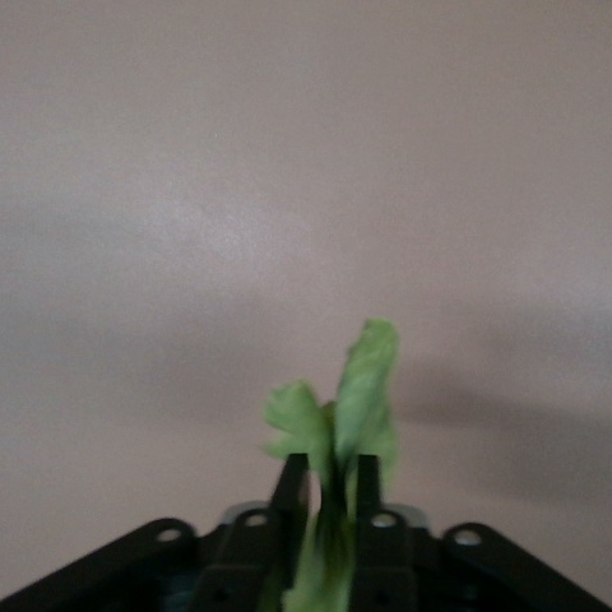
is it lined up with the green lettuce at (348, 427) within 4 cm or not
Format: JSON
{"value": true}
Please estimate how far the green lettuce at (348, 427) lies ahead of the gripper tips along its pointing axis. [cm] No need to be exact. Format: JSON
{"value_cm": 1}
